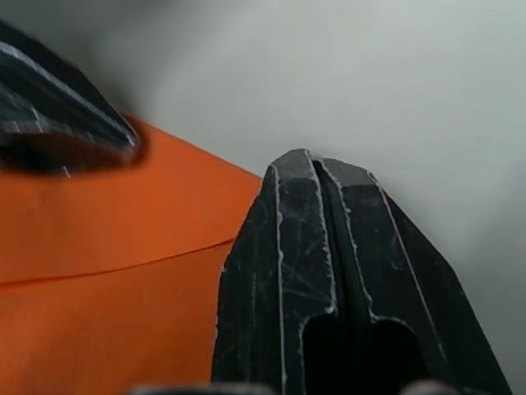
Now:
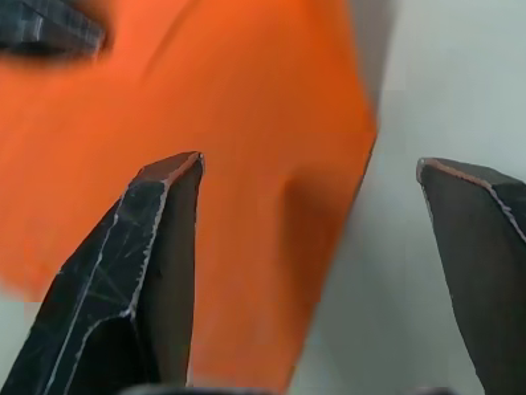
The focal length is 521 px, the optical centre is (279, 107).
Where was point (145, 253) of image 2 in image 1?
on the gripper
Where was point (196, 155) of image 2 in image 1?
moved
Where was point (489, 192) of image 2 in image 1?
on the gripper
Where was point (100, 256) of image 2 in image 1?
on the gripper
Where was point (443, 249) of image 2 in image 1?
on the gripper
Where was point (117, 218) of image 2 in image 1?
on the gripper
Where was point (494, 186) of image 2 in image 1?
on the gripper
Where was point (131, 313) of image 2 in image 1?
on the gripper
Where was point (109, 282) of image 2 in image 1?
on the gripper
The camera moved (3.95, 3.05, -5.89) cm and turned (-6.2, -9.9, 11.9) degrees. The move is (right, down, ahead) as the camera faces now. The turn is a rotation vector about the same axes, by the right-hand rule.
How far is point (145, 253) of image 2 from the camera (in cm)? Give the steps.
In image 1: it moves with the camera, so can't triangulate
Estimated depth ~ 6.6 cm
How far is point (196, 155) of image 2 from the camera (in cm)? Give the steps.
In image 1: it moved, so can't triangulate
Estimated depth ~ 10.1 cm
